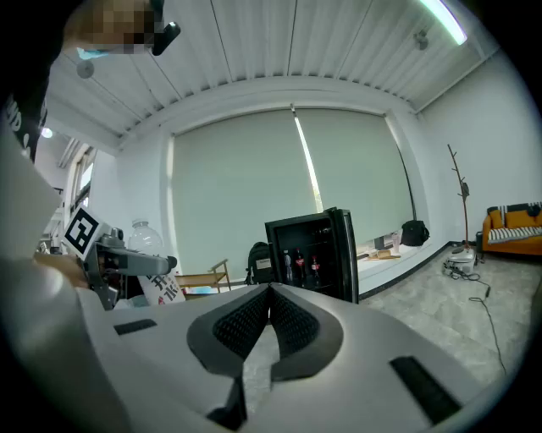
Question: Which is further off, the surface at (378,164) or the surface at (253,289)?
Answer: surface at (378,164)

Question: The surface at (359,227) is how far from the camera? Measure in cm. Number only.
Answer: 142

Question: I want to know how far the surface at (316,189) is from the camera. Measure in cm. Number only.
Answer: 144

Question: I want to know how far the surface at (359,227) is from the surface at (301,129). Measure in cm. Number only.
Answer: 148

